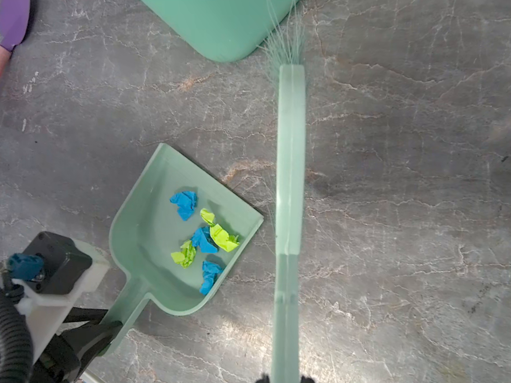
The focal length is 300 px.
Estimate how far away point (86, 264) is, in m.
0.21
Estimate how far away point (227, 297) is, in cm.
30.6
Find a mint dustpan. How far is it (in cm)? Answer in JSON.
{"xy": [149, 232], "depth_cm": 34.1}
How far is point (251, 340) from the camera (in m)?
0.30
